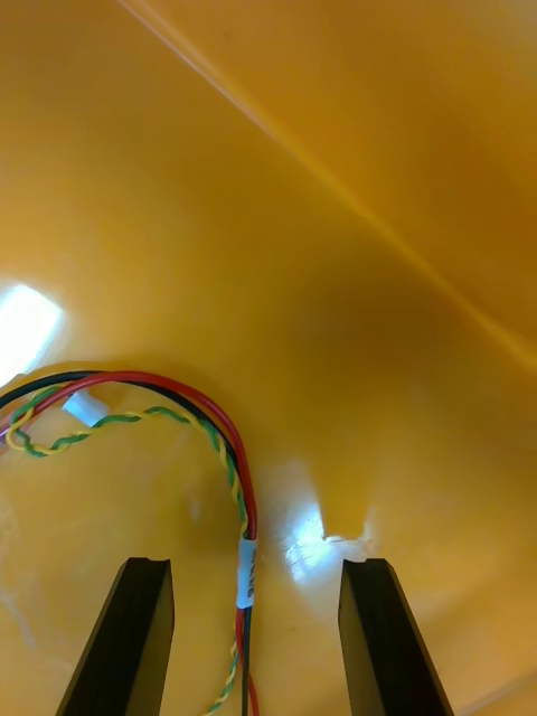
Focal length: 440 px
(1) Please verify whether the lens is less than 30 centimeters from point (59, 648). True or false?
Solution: true
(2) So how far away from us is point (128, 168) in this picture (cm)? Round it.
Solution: about 8 centimeters
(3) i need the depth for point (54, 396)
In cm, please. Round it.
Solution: about 10 centimeters
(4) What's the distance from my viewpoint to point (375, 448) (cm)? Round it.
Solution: about 10 centimeters
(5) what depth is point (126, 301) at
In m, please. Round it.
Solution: about 0.09 meters
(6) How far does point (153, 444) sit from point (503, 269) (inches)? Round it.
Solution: about 3 inches
